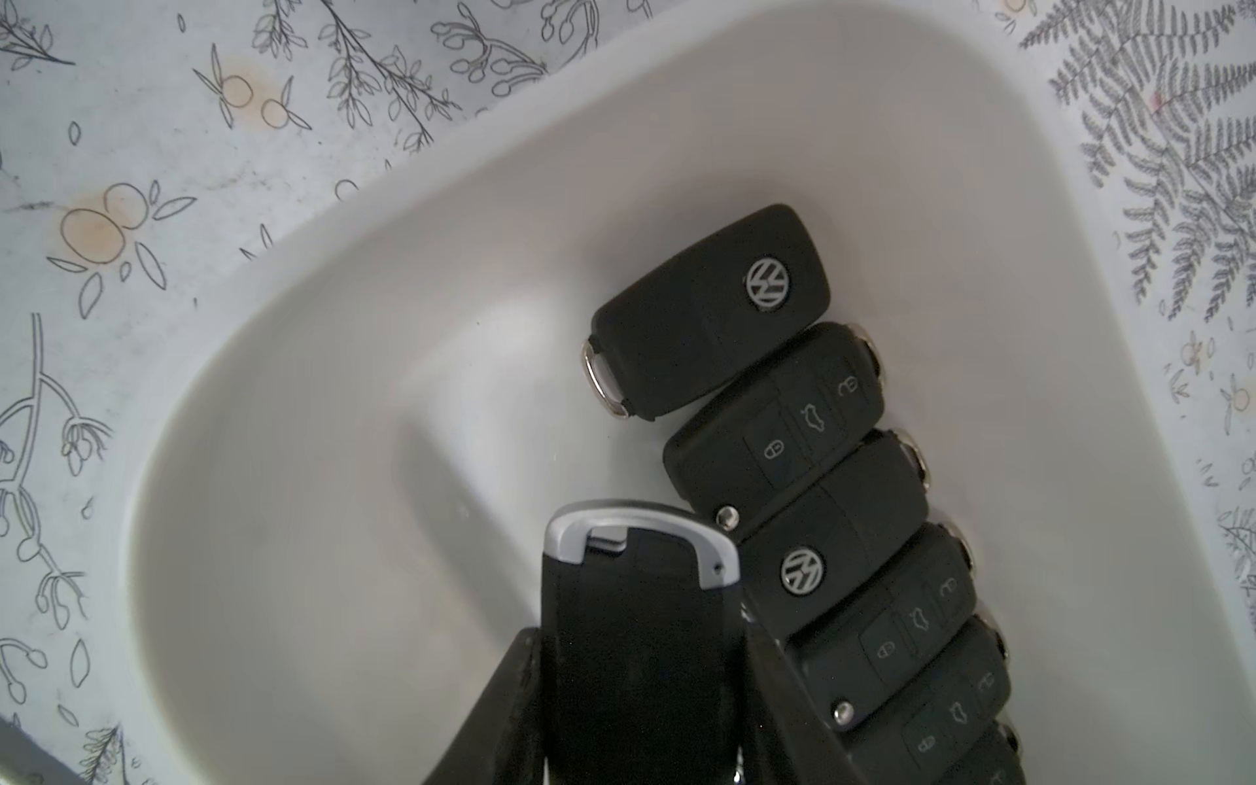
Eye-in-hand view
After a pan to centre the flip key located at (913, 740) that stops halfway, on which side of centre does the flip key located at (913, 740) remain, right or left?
Right.
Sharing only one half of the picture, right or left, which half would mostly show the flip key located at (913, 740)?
Right.
